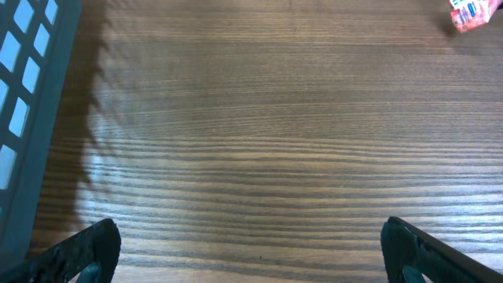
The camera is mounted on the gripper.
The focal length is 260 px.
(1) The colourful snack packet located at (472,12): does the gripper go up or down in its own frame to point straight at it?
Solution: You'd move up.
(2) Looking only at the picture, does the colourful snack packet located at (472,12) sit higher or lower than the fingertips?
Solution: The colourful snack packet located at (472,12) is higher in the picture.
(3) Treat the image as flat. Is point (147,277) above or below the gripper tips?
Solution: In the image, point (147,277) is below the gripper tips.
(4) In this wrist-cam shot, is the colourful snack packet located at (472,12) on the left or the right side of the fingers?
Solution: Confirmed: right.
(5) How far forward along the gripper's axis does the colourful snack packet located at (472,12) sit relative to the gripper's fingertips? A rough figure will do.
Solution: That'd be 9 inches.
